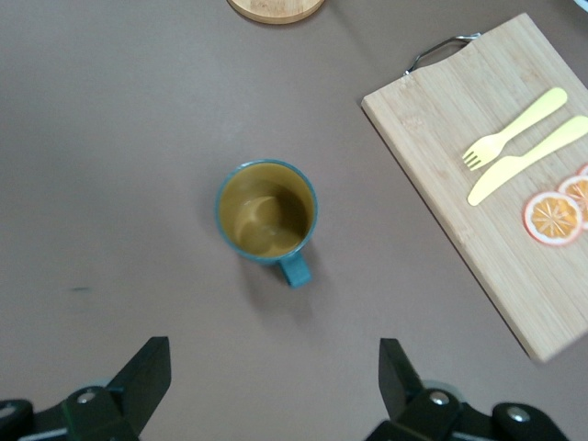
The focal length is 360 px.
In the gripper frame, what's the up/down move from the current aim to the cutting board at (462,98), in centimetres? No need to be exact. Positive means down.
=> -18
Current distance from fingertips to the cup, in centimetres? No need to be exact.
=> 23
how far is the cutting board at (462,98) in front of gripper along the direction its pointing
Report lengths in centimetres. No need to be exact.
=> 26
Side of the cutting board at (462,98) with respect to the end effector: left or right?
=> right
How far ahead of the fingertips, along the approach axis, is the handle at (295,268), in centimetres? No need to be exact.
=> 14
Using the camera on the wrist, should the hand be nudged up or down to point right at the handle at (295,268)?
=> up
